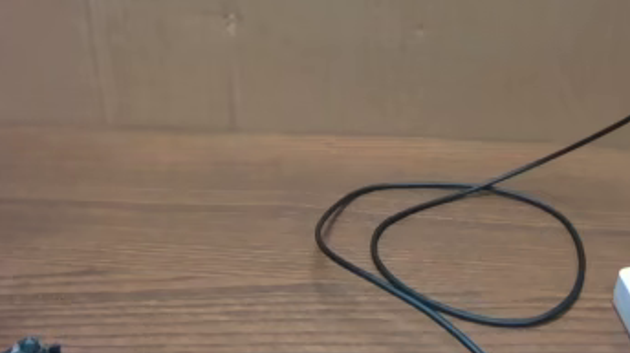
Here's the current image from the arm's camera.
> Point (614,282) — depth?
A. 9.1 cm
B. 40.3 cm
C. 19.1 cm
B. 40.3 cm
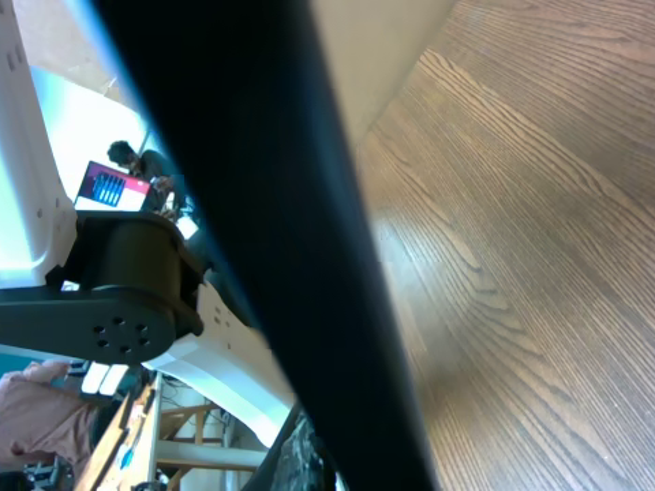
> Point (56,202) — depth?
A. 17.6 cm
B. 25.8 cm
B. 25.8 cm
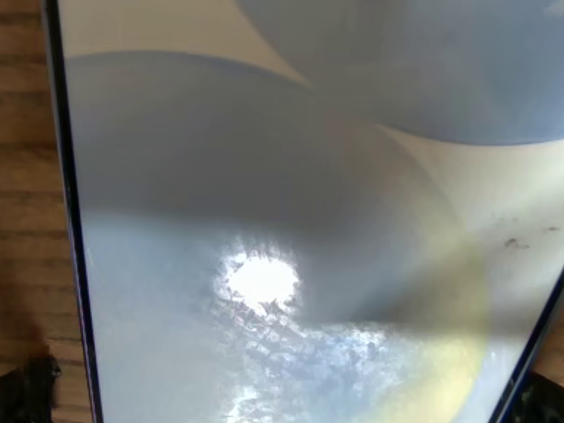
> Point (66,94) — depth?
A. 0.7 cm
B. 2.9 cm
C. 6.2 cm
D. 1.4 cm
C. 6.2 cm
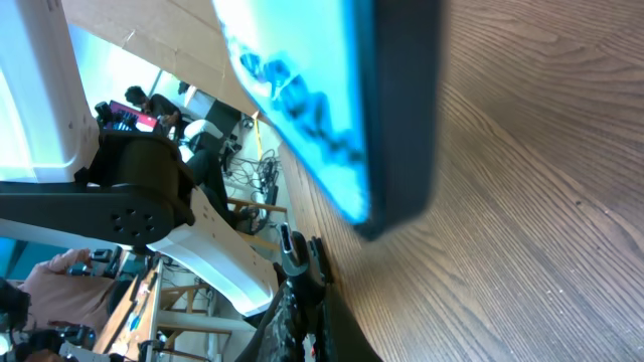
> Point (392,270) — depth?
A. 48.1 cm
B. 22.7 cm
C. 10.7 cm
A. 48.1 cm
